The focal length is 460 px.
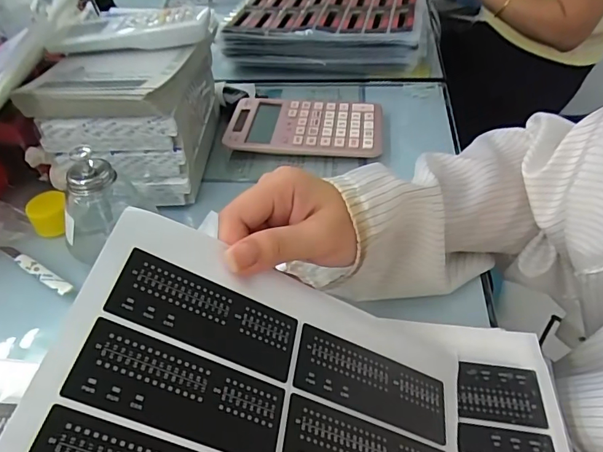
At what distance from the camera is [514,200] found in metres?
0.363

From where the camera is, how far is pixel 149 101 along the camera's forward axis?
1.214 ft

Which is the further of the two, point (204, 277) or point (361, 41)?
point (361, 41)

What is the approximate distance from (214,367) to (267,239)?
2.88 inches

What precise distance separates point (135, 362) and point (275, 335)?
72 millimetres

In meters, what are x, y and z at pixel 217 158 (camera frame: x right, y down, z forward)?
(-0.098, -0.079, 0.532)

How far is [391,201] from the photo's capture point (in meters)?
0.276

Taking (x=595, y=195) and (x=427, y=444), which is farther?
(x=595, y=195)

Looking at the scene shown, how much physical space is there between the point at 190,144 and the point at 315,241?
0.245 metres

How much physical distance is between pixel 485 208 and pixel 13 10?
32.31 inches

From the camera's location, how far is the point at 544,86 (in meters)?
0.993

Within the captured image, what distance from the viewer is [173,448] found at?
18.3 cm

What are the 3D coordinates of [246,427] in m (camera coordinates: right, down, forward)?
(-0.025, 0.090, 0.203)

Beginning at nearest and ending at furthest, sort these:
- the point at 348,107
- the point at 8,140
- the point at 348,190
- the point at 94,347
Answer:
the point at 94,347, the point at 348,190, the point at 8,140, the point at 348,107

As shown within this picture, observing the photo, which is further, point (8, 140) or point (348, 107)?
point (348, 107)

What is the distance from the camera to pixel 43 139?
41.2 cm

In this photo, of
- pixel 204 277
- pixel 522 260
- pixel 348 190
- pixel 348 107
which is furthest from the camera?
pixel 348 107

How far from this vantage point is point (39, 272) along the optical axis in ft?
1.295

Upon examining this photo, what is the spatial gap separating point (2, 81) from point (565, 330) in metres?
0.703

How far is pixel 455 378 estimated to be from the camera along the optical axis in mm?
280

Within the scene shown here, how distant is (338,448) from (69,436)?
11.9 centimetres

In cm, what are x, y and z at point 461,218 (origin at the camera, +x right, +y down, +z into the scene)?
(11.6, -0.5, 33.9)

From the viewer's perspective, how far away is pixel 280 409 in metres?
0.216
